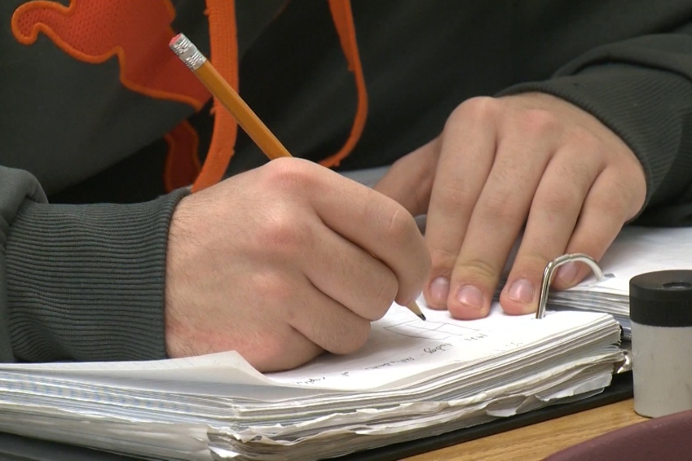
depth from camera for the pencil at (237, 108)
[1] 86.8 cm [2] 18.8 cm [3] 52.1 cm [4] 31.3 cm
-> 3
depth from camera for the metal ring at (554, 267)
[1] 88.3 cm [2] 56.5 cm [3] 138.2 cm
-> 2
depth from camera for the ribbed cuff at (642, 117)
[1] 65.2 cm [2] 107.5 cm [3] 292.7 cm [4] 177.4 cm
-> 1
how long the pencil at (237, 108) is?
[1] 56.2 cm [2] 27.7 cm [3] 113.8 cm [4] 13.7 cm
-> 4
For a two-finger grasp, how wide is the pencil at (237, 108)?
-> 0.6 cm
